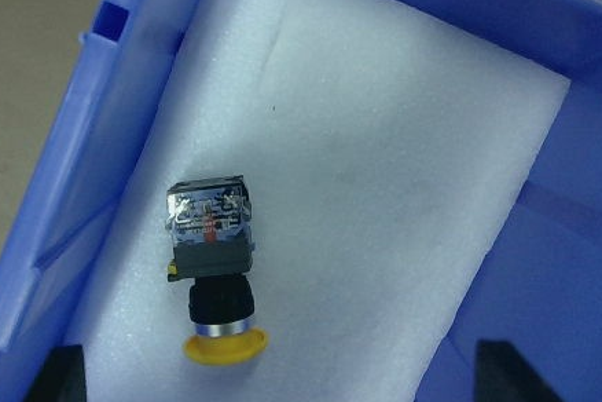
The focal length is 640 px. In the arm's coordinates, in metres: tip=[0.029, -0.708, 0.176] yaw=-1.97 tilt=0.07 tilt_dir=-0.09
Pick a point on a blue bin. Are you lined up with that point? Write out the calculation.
Blue bin: at (568, 284)
Where the gripper would land: (260, 235)
Error right in the image ≈ 0.111 m
Error up in the image ≈ -0.005 m
Image right, in the arm's axes = (cos(yaw), sin(yaw)) = (cos(-1.97), sin(-1.97)) = (-0.389, -0.921)
Image up, in the arm's axes = (-sin(yaw), cos(yaw)) = (0.921, -0.389)
Move = error right × image right + error up × image up = 0.111 × (-0.389, -0.921) + (-0.005) × (0.921, -0.389) = (-0.048, -0.100) m
Goal = tip + move = (0.029, -0.708) + (-0.048, -0.100) = (-0.019, -0.808) m
Distance to move = √((-0.048)² + (-0.100)²) = 0.111 m
Lined up (within 0.02 m)? 0.111 ≥ 0.02, so no
